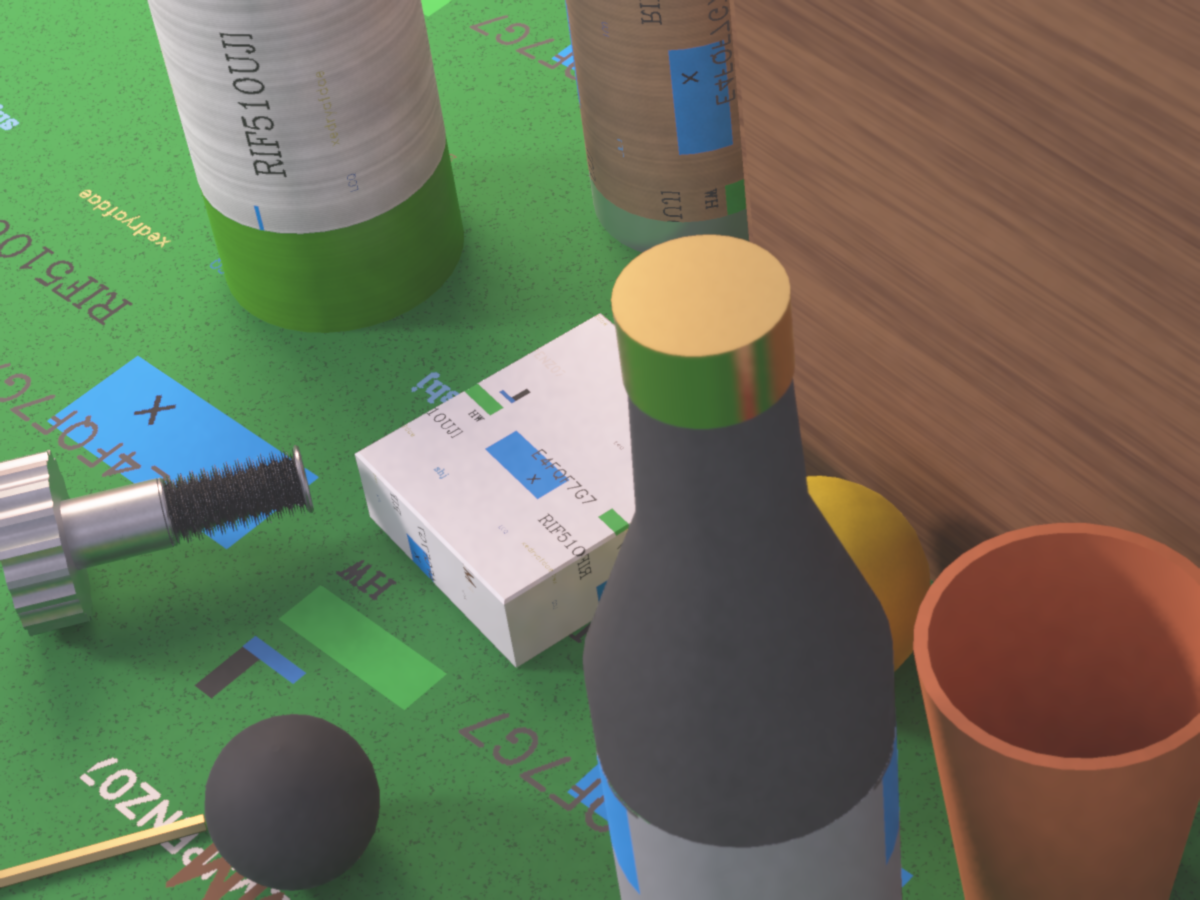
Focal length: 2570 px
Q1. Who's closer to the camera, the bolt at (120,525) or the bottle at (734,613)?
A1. The bottle

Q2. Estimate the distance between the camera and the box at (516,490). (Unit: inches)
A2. 27.1 inches

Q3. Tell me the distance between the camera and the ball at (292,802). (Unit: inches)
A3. 24.0 inches

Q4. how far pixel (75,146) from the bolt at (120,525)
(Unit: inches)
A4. 8.4 inches

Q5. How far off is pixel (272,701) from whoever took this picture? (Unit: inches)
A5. 26.8 inches

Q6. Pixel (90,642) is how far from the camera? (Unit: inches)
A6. 27.6 inches

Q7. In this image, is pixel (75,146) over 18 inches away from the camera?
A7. Yes

